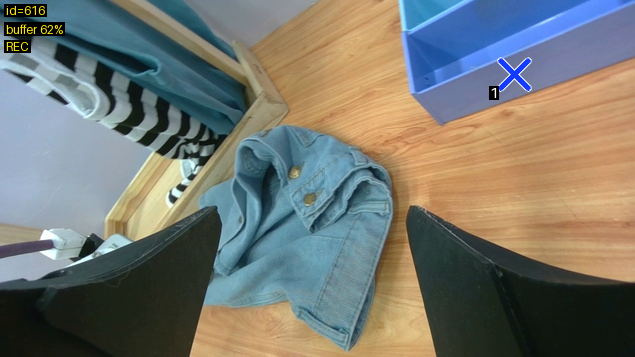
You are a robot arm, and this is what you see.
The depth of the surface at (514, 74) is 268mm.
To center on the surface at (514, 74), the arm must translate right.
